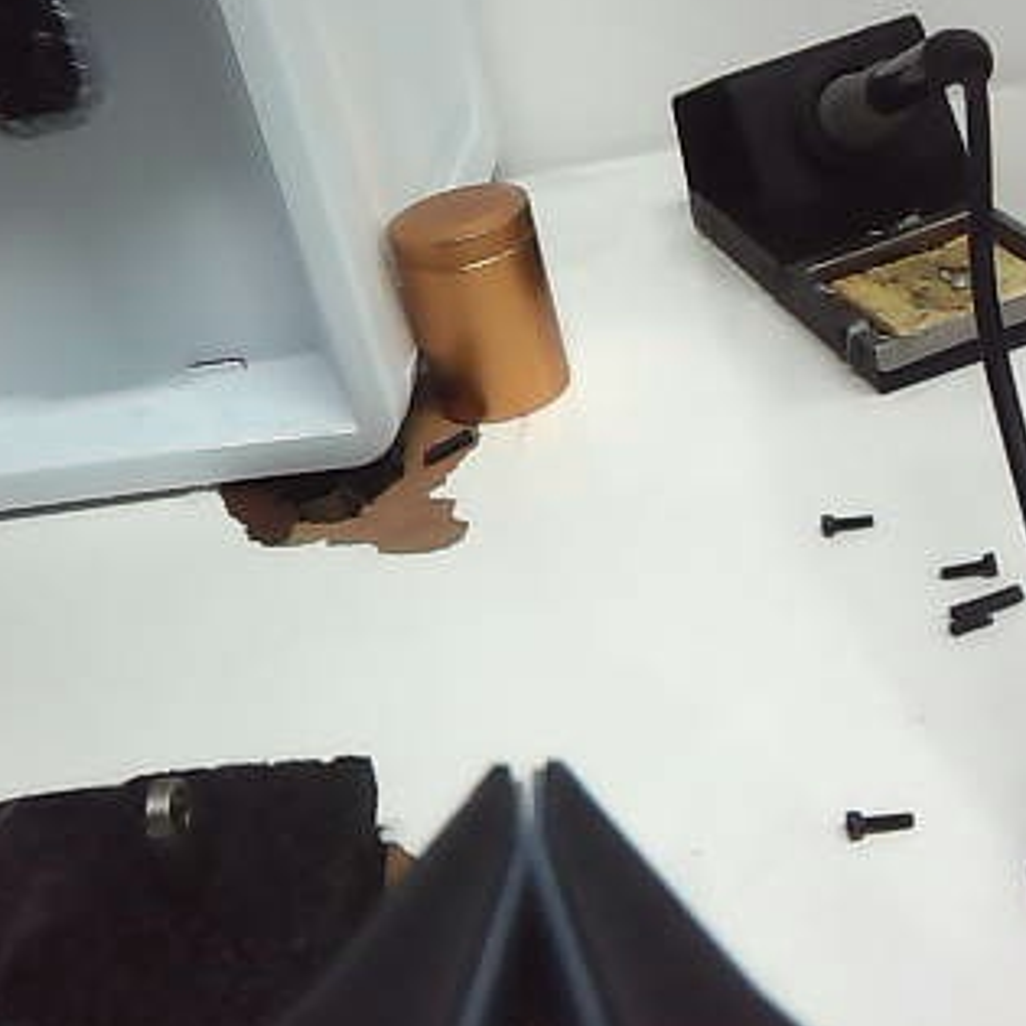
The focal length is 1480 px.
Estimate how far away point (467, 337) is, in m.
0.47
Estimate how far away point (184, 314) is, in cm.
49.6
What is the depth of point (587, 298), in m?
0.54
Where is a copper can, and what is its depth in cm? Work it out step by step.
Position in the image: (470, 268)
Edges: (451, 190), (506, 418)
Size in pixels = sqrt((506 - 451)^2 + (418 - 190)^2) = 235 px
Real size ≈ 7.5 cm
Distance = focal length * real size / size in pixels = 1480 * 7.5 / 235 = 47.2 cm
